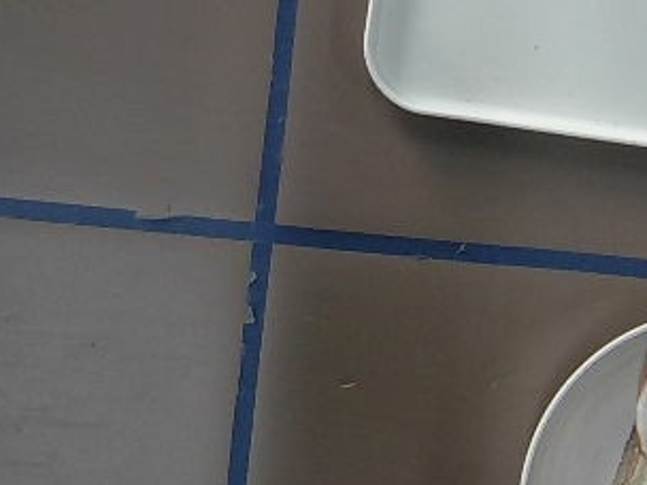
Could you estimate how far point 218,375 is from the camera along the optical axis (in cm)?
50.4

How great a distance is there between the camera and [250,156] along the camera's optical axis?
1.613 ft

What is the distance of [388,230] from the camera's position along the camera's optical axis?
1.639 ft

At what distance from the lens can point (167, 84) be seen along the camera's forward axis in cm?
48.5

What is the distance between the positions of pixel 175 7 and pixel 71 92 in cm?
6.6

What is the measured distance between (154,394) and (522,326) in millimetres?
191

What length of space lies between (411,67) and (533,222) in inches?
3.97

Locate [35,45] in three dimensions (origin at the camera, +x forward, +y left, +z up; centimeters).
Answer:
(48.0, 14.1, 9.6)

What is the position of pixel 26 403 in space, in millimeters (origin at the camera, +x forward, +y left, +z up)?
(501, 148, -80)

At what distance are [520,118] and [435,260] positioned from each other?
0.084m

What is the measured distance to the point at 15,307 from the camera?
49.4 centimetres

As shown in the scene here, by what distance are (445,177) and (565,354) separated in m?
0.111

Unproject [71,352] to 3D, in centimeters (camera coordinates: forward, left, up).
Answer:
(49.9, 12.6, -5.5)

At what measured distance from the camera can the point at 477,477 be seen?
0.517 metres

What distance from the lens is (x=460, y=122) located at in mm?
494

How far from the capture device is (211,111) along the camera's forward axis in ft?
1.601

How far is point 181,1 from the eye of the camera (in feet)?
1.577

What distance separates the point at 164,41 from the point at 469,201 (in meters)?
0.172
